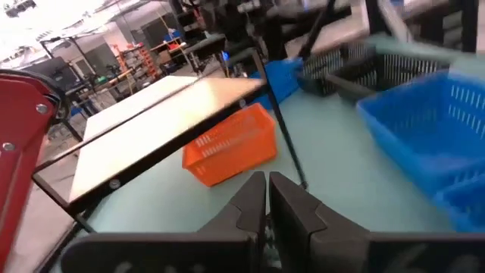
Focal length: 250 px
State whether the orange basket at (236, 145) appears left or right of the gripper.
Left!

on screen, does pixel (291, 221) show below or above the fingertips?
Pixel (291, 221) appears below the fingertips in the image.

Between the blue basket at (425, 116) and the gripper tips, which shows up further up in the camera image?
In the camera image, the blue basket at (425, 116) appears further up.

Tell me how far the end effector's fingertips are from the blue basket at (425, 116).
I estimate 31.0 centimetres.

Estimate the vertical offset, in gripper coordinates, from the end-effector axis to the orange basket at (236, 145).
Shift 7.7 centimetres down.

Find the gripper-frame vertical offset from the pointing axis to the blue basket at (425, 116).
You'd move 2.5 centimetres down.

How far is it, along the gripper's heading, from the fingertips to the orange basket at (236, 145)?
That'd be 24.2 centimetres.

